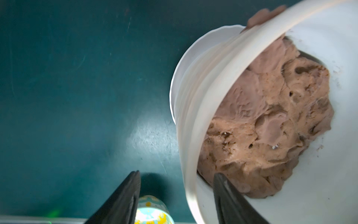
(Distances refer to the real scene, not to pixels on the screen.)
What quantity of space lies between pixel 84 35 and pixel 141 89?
4.65 inches

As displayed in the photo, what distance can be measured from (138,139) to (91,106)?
104 mm

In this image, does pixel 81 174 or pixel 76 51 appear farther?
pixel 81 174

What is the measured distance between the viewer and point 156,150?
0.27m

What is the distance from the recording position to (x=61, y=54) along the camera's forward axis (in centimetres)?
20.7

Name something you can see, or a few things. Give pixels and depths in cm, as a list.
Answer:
- brown soil [271,116]: 13.2 cm

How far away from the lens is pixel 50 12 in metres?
0.19

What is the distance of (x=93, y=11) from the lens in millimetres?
196

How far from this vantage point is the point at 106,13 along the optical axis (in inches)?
7.78

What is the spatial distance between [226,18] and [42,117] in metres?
0.37

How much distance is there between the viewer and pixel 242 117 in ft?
0.41

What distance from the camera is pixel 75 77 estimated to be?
0.712 feet

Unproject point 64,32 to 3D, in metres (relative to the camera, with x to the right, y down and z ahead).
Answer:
(-0.182, -0.114, 0.200)

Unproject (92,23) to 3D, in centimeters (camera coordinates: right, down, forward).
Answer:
(-13.6, -12.9, 20.0)

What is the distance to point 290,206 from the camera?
0.484 feet

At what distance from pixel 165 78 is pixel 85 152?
8.45 inches

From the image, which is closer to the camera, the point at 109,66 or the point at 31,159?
the point at 109,66
